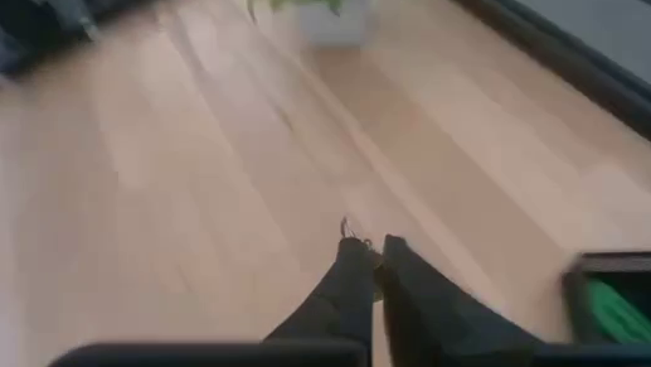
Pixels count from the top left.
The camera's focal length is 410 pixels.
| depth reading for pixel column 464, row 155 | 290 millimetres |
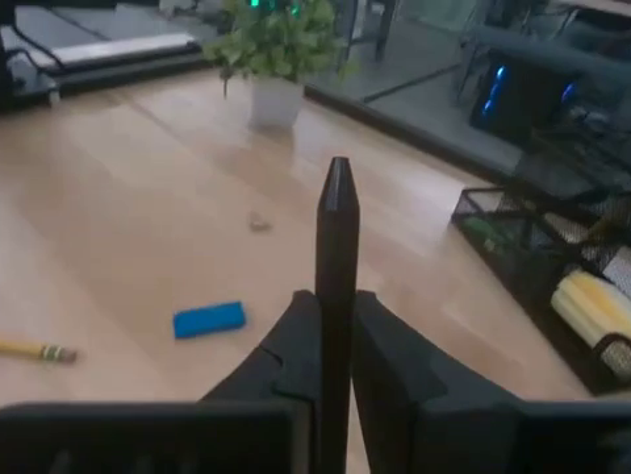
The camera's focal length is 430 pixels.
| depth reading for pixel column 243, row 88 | 651 millimetres |
